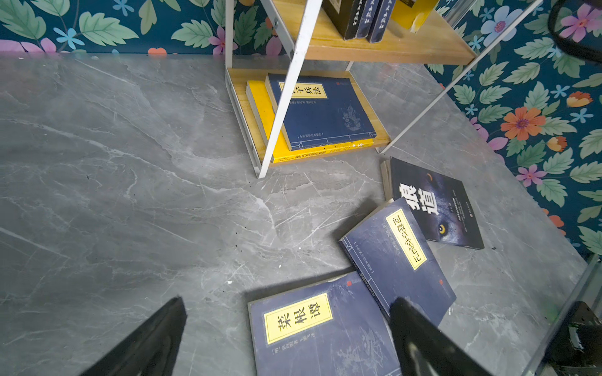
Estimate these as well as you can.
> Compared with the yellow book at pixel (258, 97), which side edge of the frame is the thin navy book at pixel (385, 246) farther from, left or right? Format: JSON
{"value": "left"}
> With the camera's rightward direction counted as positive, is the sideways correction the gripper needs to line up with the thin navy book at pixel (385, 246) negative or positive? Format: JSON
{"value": "positive"}
